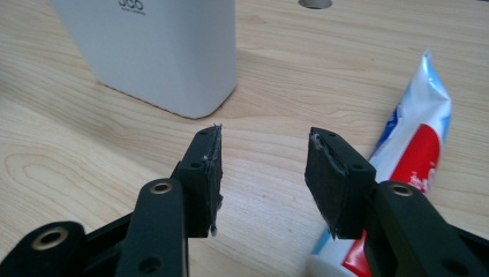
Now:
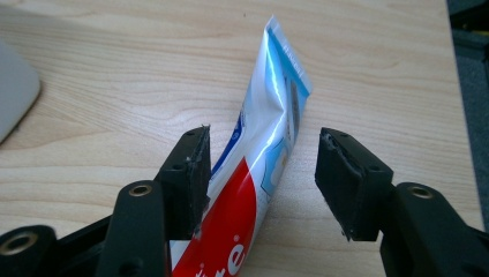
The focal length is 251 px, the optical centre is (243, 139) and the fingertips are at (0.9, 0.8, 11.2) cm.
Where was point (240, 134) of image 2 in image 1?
[397, 122]
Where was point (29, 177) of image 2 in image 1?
[233, 134]
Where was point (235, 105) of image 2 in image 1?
[378, 112]
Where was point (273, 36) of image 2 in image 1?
[428, 59]
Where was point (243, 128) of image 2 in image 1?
[400, 119]
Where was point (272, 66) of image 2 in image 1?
[432, 74]
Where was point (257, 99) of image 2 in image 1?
[417, 96]
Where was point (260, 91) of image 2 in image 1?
[420, 90]
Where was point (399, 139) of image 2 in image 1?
out of view
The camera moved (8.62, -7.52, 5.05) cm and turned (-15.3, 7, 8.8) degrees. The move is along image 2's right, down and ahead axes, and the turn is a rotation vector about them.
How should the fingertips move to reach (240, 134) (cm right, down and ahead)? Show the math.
Match in image 1: (397, 122)
Lens distortion: small
Without the rotation = (397, 122) rotated by (15.3, -7, -8.8) degrees = (357, 34)
Disparity in x = 357 − 240 = 117 px
Pixels from centre = 357 − 243 = 114 px
Depth = (focal length × move right − pixels from centre × move ahead) / disparity = (251 × 8.62 − 114 × 5.05) / 117 = (2163.62 − 575.7) / 117 = 1587.92 / 117 = 13.6 cm
Right of the camera = (x − centre x) × depth / focal length = (240 − 243) × 13.6 / 251 = -0.2 cm
Down from the camera = (y − centre y) × depth / focal length = (134 − 139) × 13.6 / 251 = -0.3 cm
From the fingertips = (right, down, depth) − fingertips = (-0.2, -0.3, 13.6) − (0.9, 0.8, 11.2) = (-1.1, -1.1, 2.4) cm
Would closing now pinch that exact spot? no
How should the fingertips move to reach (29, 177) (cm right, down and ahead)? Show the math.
Match in image 1: (233, 134)
Lens distortion: small
Without the rotation = (233, 134) rotated by (15.3, -7, -8.8) degrees = (195, 69)
Disparity in x = 195 − 29 = 166 px
Pixels from centre = 195 − 243 = -48 px
Depth = (focal length × move right − pixels from centre × move ahead) / disparity = (251 × 8.62 − (-48) × 5.05) / 166 = (2163.62 − (-242.4)) / 166 = 2406.02 / 166 = 14.5 cm
Right of the camera = (x − centre x) × depth / focal length = (29 − 243) × 14.5 / 251 = -12.4 cm
Down from the camera = (y − centre y) × depth / focal length = (177 − 139) × 14.5 / 251 = 2.2 cm
From the fingertips = (right, down, depth) − fingertips = (-12.4, 2.2, 14.5) − (0.9, 0.8, 11.2) = (-13.3, 1.4, 3.3) cm
Would closing now pinch that exact spot? no
